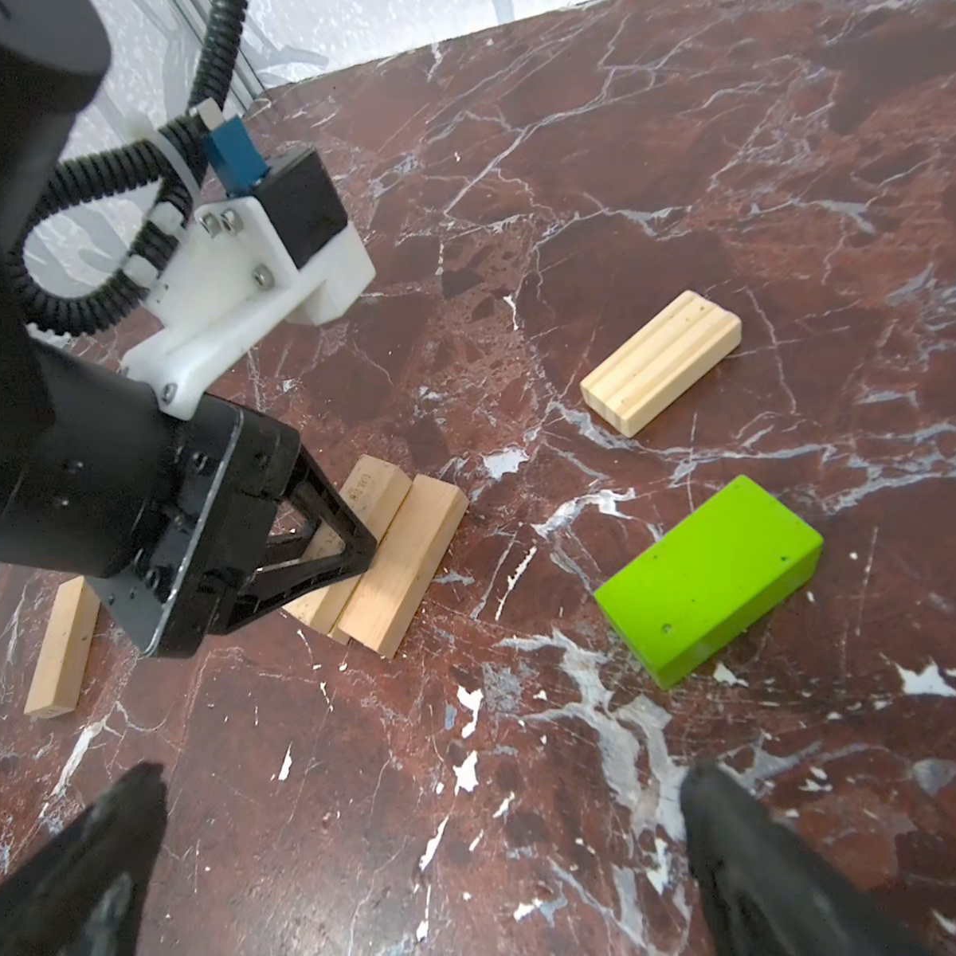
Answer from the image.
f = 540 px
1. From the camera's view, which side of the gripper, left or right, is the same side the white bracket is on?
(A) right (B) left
(B)
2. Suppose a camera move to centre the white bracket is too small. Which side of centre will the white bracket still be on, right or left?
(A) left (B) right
(A)
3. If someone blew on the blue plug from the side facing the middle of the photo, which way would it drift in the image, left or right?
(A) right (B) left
(B)
